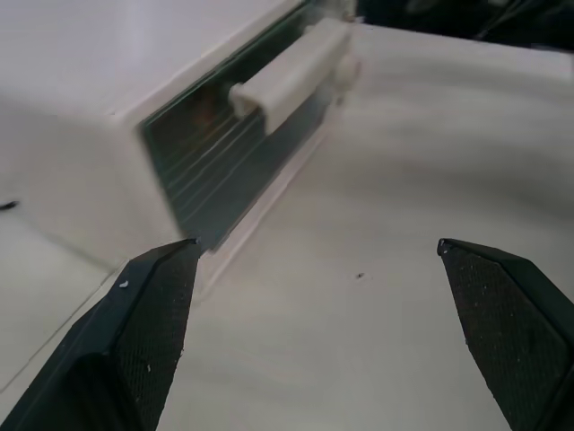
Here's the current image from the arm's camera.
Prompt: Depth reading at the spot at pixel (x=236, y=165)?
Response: 28.1 cm

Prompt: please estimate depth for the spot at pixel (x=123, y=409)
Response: 6.2 cm

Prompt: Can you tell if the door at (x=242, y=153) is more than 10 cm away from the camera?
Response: yes

